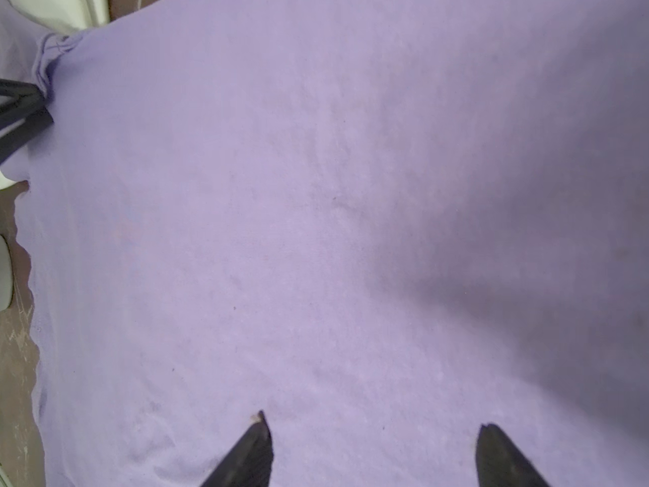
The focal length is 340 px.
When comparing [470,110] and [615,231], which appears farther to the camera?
[470,110]

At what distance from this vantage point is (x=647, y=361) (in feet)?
0.27

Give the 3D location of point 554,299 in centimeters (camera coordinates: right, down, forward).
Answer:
(7.2, 1.6, 9.8)

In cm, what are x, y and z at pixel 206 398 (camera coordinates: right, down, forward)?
(-7.0, 8.9, 22.0)

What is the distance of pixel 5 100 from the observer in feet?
0.89

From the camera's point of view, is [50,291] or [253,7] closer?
[253,7]

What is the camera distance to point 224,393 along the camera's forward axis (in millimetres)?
207

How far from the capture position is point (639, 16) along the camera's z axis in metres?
0.08

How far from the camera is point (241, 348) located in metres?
0.20

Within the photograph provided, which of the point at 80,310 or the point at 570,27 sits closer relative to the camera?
the point at 570,27

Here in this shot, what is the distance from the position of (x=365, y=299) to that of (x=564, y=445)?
0.269 feet

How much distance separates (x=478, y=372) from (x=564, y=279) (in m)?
0.04

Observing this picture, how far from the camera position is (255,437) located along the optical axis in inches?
3.47

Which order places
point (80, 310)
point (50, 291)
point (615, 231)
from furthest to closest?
point (50, 291)
point (80, 310)
point (615, 231)

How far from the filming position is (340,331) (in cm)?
15.1

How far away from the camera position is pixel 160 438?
25.9 cm

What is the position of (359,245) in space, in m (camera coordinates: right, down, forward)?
(0.015, 0.001, 0.143)

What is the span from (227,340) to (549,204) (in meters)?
0.17

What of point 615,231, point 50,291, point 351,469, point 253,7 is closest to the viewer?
point 615,231

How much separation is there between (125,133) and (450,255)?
0.24m

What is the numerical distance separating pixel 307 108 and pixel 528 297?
11.6 cm

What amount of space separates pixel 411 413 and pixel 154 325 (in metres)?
0.19

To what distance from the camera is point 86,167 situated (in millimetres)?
298
